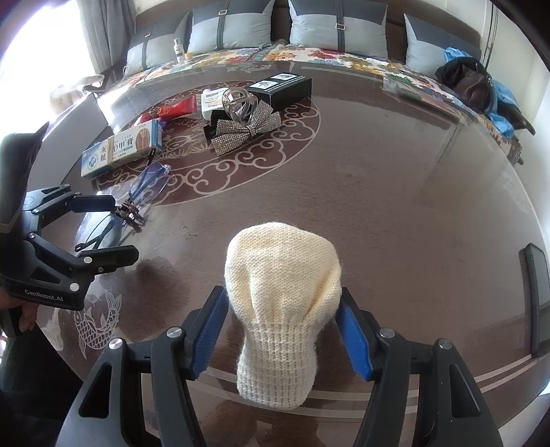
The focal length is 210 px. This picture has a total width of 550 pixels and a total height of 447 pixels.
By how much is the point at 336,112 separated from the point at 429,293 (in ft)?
0.842

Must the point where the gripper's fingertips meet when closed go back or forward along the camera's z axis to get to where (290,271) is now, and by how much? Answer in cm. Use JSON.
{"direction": "back", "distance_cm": 2.9}

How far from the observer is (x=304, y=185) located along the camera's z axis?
0.187 m

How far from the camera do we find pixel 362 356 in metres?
0.069

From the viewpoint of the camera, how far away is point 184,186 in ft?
0.635

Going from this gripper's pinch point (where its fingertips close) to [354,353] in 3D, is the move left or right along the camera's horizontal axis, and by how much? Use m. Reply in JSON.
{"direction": "right", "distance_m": 0.032}

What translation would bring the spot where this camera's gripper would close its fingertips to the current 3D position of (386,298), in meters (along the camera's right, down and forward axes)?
(0.077, 0.009, 0.005)

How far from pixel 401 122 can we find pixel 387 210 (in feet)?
0.642

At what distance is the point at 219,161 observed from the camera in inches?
8.26

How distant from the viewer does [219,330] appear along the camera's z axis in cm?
9.7

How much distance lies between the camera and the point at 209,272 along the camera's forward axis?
149mm

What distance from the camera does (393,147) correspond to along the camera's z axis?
0.718ft

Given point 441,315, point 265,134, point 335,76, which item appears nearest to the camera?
point 441,315

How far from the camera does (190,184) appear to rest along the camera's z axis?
19.4 cm

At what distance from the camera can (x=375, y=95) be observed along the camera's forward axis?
0.996ft

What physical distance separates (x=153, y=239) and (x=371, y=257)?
7.18 inches

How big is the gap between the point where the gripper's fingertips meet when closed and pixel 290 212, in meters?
0.071

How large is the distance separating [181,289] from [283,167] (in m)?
0.144

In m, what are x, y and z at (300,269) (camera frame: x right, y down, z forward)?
(0.011, 0.016, 0.101)

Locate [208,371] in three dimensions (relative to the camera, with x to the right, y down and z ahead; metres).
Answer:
(-0.046, 0.089, 0.113)

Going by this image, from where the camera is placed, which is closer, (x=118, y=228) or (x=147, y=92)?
(x=118, y=228)

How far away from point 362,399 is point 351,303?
74mm

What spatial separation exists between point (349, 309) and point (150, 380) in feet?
0.479

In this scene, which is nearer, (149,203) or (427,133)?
(149,203)

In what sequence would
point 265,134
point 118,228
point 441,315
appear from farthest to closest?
point 265,134 → point 118,228 → point 441,315

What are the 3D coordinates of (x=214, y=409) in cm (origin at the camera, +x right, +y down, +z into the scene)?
(-4.2, 11.4, 10.0)

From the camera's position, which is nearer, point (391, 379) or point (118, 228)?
point (391, 379)
